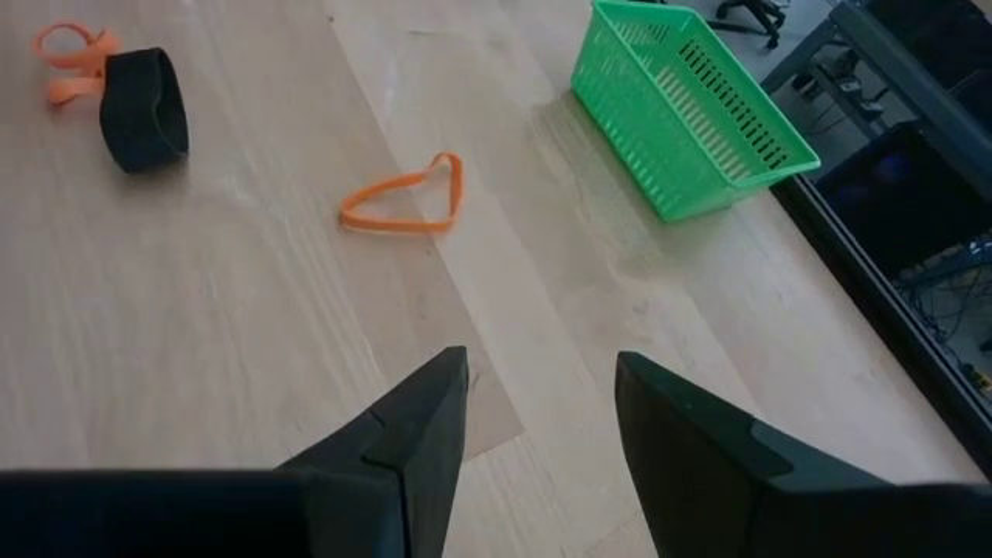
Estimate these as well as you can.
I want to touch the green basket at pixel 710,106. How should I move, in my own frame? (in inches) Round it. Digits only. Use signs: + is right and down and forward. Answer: (6, -2, 12)
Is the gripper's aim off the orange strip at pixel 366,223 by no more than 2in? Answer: Nope
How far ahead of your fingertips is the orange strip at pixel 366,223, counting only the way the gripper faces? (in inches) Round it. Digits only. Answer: 5
